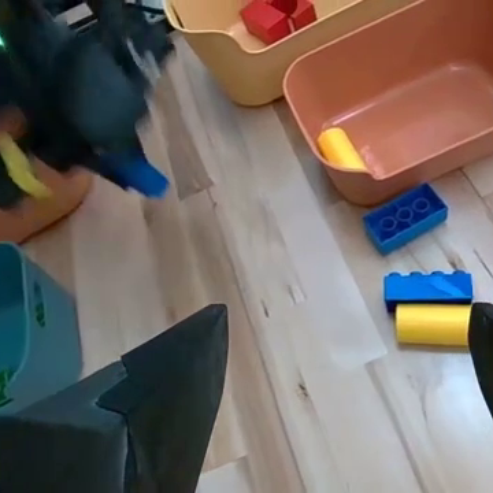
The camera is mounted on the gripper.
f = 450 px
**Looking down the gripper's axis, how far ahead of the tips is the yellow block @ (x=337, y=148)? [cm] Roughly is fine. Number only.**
32

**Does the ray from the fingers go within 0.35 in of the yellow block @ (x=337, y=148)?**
No

